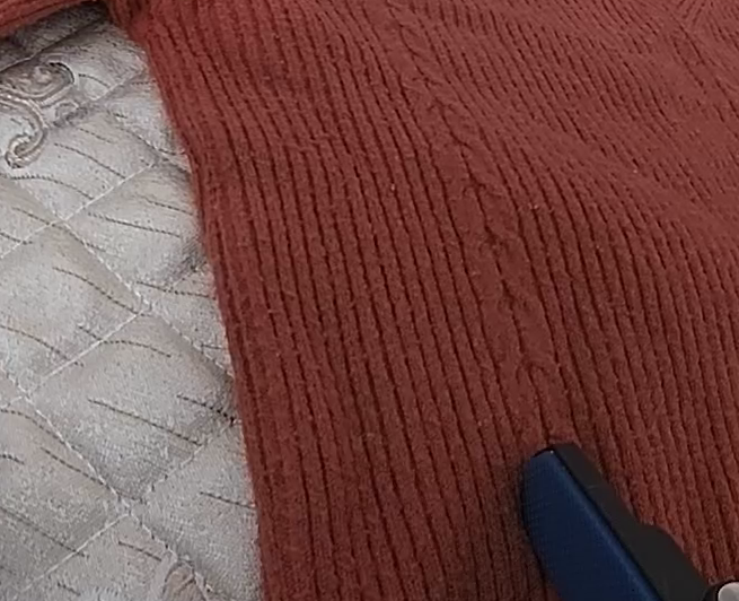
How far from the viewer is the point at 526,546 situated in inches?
4.26

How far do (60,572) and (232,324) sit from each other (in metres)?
0.052

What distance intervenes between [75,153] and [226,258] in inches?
2.05

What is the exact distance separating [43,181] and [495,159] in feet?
0.331

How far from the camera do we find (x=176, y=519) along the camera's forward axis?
0.350 ft

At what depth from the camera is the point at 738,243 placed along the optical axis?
0.151 m

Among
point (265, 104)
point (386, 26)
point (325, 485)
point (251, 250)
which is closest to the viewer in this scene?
point (325, 485)

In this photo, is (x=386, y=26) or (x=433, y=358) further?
(x=386, y=26)

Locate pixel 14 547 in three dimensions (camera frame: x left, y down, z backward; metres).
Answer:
(0.056, 0.042, -0.097)

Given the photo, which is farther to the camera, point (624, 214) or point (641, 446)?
point (624, 214)

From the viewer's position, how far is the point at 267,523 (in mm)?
103

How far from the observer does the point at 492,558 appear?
0.106m

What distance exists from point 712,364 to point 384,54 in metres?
0.107

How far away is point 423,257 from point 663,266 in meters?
0.054

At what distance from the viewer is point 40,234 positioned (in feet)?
0.436

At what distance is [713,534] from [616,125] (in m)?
0.105

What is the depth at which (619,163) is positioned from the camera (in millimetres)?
160

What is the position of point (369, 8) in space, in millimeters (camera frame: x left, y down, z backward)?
(-2, -80, -180)

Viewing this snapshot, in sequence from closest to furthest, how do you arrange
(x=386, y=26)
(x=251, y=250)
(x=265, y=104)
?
(x=251, y=250)
(x=265, y=104)
(x=386, y=26)

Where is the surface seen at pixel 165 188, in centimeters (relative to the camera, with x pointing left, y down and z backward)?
(4.5, -2.5, -14.6)

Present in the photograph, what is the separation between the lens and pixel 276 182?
0.457 ft

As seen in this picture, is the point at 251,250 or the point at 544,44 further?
the point at 544,44

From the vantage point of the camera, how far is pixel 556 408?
12.2 centimetres
